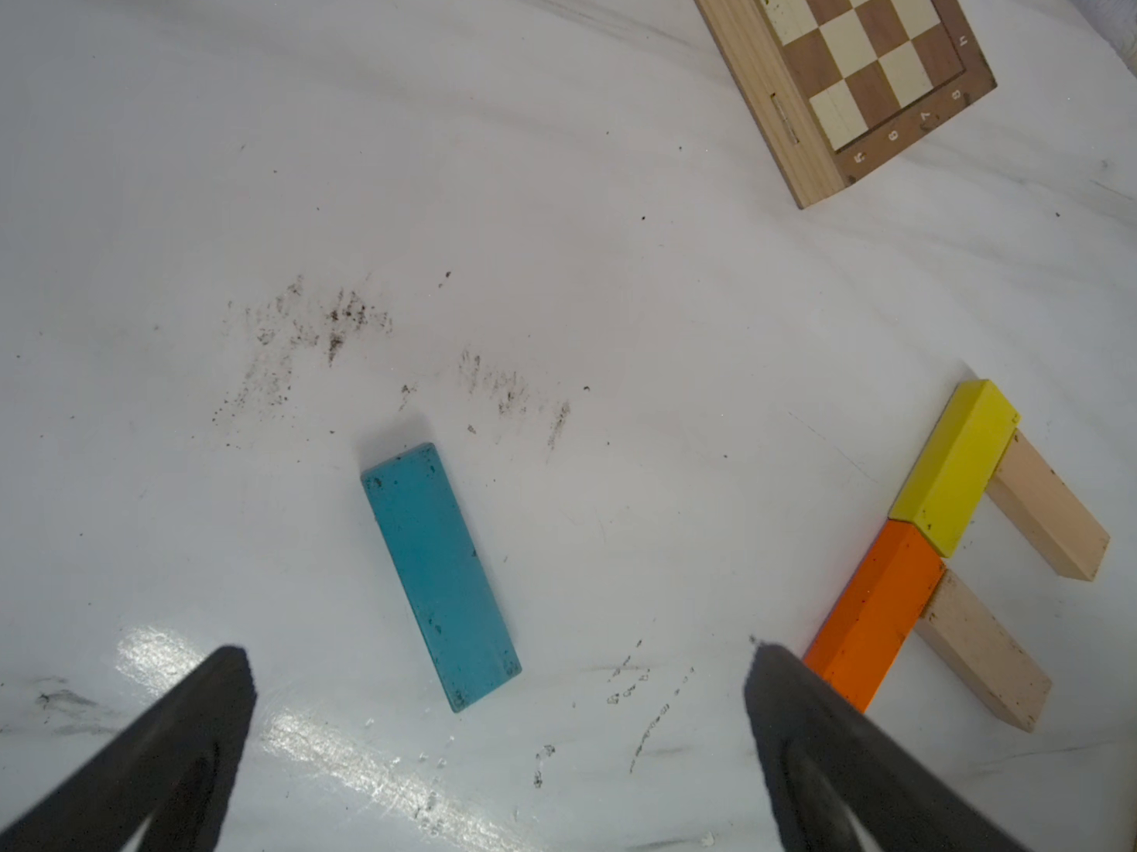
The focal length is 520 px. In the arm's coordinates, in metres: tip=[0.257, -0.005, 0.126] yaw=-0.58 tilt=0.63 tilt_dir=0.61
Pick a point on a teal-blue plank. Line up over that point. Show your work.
Teal-blue plank: pixel (409, 490)
Going straight down, the gripper lands at: (430, 561)
Offset right in the picture ≈ -0.008 m
Offset up in the picture ≈ 0.025 m
Picture right, in the arm's axes = (cos(yaw), sin(yaw)) = (cos(-0.58), sin(-0.58)) = (0.836, -0.548)
Picture up, in the arm's axes = (-sin(yaw), cos(yaw)) = (0.548, 0.836)
Move = offset right × picture right + offset up × picture up = -0.008 × (0.836, -0.548) + 0.025 × (0.548, 0.836) = (0.007, 0.025) m
Target = tip + move = (0.257, -0.005) + (0.007, 0.025) = (0.264, 0.020) m
Length of the move = √(0.007² + 0.025²) = 0.026 m
Lined up before the move (within 0.02 m)? 0.026 ≥ 0.02, so no
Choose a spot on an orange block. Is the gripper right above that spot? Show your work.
Orange block: pixel (878, 610)
Going straight down, the gripper lands at: (430, 561)
Offset right in the picture ≈ 0.211 m
Offset up in the picture ≈ -0.033 m
Picture right, in the arm's axes = (cos(yaw), sin(yaw)) = (cos(-0.58), sin(-0.58)) = (0.836, -0.548)
Picture up, in the arm's axes = (-sin(yaw), cos(yaw)) = (0.548, 0.836)
Move = offset right × picture right + offset up × picture up = 0.211 × (0.836, -0.548) + (-0.033) × (0.548, 0.836) = (0.158, -0.143) m
Target = tip + move = (0.257, -0.005) + (0.158, -0.143) = (0.415, -0.148) m
Length of the move = √(0.158² + (-0.143)²) = 0.213 m
Lined up (within 0.02 m)? 0.213 ≥ 0.02, so no
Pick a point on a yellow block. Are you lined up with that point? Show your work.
Yellow block: pixel (950, 474)
Going straight down, the gripper lands at: (430, 561)
Offset right in the picture ≈ 0.262 m
Offset up in the picture ≈ 0.025 m
Picture right, in the arm's axes = (cos(yaw), sin(yaw)) = (cos(-0.58), sin(-0.58)) = (0.836, -0.548)
Picture up, in the arm's axes = (-sin(yaw), cos(yaw)) = (0.548, 0.836)
Move = offset right × picture right + offset up × picture up = 0.262 × (0.836, -0.548) + 0.025 × (0.548, 0.836) = (0.233, -0.123) m
Target = tip + move = (0.257, -0.005) + (0.233, -0.123) = (0.490, -0.128) m
Length of the move = √(0.233² + (-0.123)²) = 0.263 m
Lined up (within 0.02 m)? 0.263 ≥ 0.02, so no
